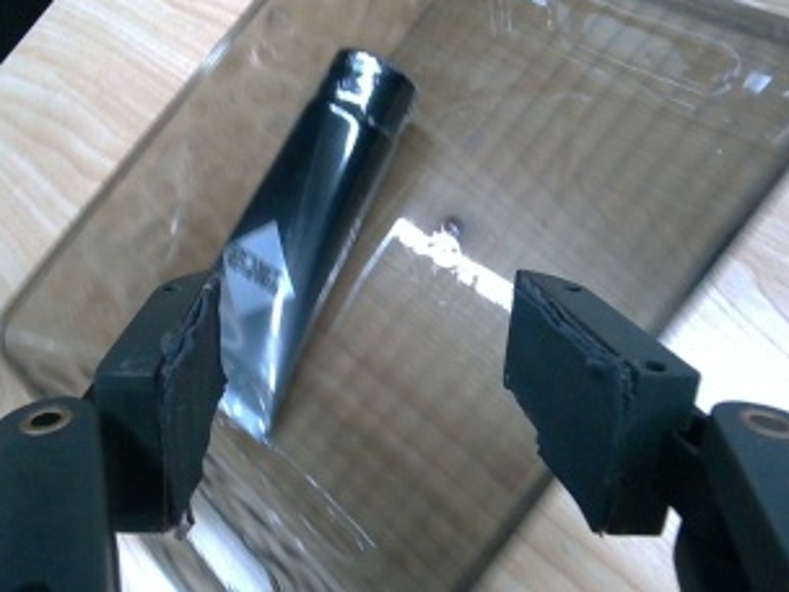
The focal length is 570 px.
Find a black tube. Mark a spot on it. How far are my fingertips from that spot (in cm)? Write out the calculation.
Where the fingertips would meet: at (360, 312), depth ≈ 11.2 cm
Black tube: at (284, 255), depth ≈ 21.1 cm
Forward = object depth - fingertip depth = 21.1 - 11.2 = 9.9 cm
Right of the fingertips ≈ -2.1 cm
Down from the fingertips ≈ -1.5 cm
Distance = sqrt(forward^2 + right^2 + down^2) = sqrt(9.9^2 + (-2.1)^2 + (-1.5)^2) = 10.2 cm
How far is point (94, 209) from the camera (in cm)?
18.6
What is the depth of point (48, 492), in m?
0.057
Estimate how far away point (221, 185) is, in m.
0.224
